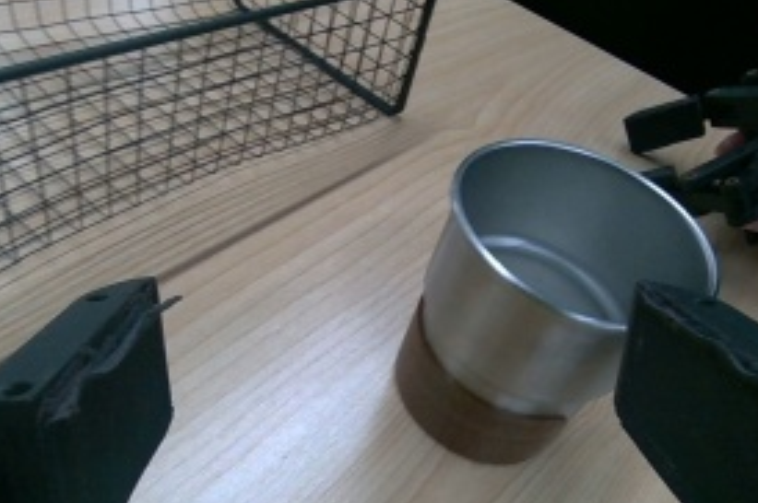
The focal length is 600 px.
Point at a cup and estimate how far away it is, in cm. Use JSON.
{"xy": [543, 305], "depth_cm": 14.5}
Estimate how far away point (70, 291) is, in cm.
22.2
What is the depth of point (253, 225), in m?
0.262
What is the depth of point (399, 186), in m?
0.299
